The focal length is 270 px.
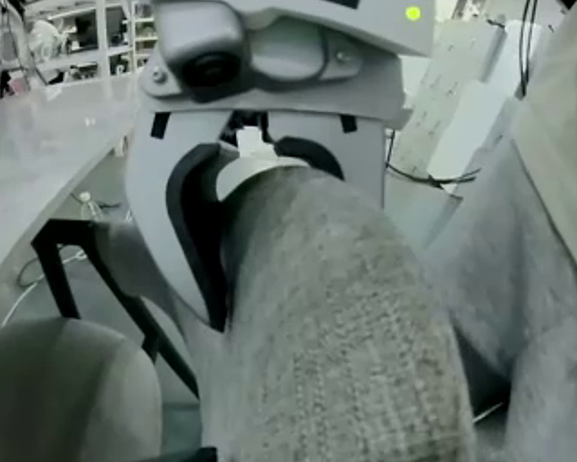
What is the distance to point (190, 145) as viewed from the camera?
0.462ft

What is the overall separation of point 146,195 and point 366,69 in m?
0.14

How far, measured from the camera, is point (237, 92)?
0.14 m

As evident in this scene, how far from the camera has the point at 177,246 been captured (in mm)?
139

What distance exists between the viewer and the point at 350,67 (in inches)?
5.76

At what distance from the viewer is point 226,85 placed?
14.4cm

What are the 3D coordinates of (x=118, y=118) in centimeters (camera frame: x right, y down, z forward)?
(-22.5, -16.4, 34.7)

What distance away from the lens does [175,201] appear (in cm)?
14.2

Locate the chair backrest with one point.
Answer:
[341,452]

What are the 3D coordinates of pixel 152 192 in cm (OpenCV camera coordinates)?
(-7.1, -2.3, 14.1)

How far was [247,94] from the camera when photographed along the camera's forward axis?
0.471 feet

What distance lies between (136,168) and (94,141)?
0.666ft

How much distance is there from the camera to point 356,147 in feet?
0.47
